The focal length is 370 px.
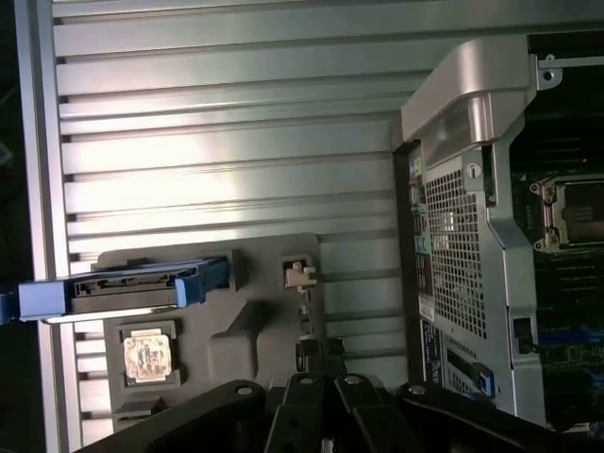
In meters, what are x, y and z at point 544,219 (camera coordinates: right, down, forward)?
(0.234, -0.011, 0.355)

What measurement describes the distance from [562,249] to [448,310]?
0.160 m

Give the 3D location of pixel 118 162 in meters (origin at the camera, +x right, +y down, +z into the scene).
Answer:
(-0.183, -0.068, 0.369)

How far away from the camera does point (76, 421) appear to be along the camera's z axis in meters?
0.369

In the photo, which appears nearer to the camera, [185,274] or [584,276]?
[185,274]

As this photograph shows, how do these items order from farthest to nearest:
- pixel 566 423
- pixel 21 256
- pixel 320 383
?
pixel 21 256
pixel 566 423
pixel 320 383

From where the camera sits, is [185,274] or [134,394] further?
[134,394]

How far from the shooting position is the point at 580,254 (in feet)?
1.168

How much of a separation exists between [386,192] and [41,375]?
1.278 ft

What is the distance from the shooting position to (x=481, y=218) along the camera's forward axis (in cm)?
22.3

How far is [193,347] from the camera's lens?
359 millimetres

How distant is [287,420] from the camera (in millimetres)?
82

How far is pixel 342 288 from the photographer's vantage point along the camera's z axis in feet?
1.218

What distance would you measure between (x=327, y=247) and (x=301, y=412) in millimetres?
288

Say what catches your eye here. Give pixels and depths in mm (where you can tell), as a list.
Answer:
- grey holder [254, 321]
- hard drive [124, 283]: 214 mm

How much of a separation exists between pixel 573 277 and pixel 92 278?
41.2 cm

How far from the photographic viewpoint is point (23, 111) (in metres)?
0.384

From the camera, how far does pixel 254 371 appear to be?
0.226 metres
